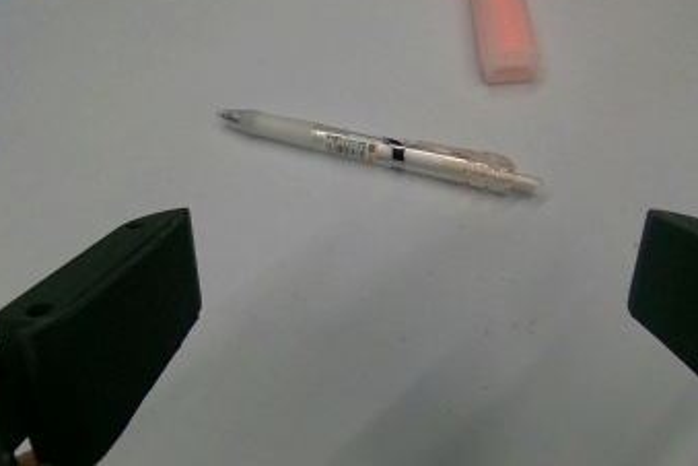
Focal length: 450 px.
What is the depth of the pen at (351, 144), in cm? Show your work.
Real size ~ 14.8 cm
Edges: (220, 118), (537, 181)
Apparent size = sqrt((537 - 220)**2 + (181 - 118)**2) = 323 px
Distance = focal length * real size / apparent size = 450 * 14.8 / 323 = 20.6 cm
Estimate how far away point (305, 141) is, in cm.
20.0
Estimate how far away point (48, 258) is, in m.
0.19
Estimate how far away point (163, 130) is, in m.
0.22
